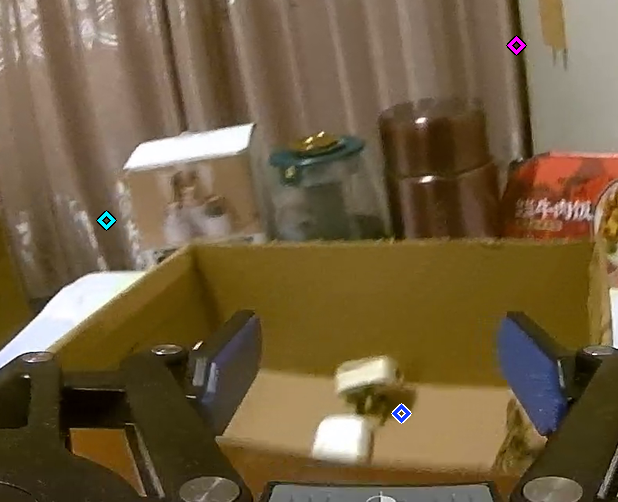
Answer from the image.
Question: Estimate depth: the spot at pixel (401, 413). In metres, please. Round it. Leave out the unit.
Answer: 0.44

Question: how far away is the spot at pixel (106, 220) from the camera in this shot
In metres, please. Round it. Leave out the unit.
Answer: 1.76

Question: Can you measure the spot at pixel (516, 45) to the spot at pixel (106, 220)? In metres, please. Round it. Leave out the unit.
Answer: 1.30

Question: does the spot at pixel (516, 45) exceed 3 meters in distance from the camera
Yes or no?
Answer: no

